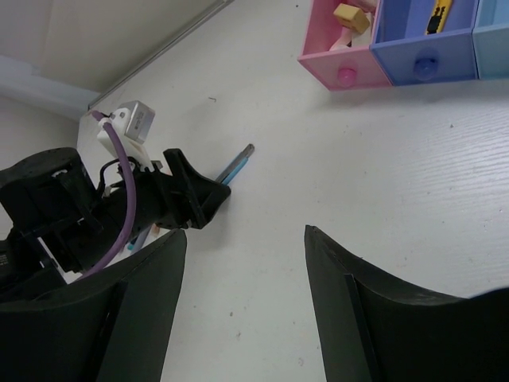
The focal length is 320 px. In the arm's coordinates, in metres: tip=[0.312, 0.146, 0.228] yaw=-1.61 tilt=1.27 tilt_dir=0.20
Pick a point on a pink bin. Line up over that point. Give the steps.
Pink bin: pixel (352, 68)
Where the gripper would land: (384, 262)
Error right in the picture ~ 0.012 m, ignoring height (the point only appears left of the landing spot because of the viewpoint)
Error up in the picture ~ 0.183 m
Picture right, in the arm's axes = (cos(yaw), sin(yaw)) = (cos(-1.61), sin(-1.61)) = (-0.039, -0.999)
Picture up, in the arm's axes = (-sin(yaw), cos(yaw)) = (0.999, -0.039)
Move = error right * picture right + error up * picture up = 0.012 * (-0.039, -0.999) + 0.183 * (0.999, -0.039) = (0.182, -0.019) m
New position = tip + move = (0.312, 0.146) + (0.182, -0.019) = (0.494, 0.127) m
Length of the move = sqrt(0.182**2 + (-0.019)**2) = 0.183 m
Already lined up (within 0.02 m)? 0.183 >= 0.02, so no
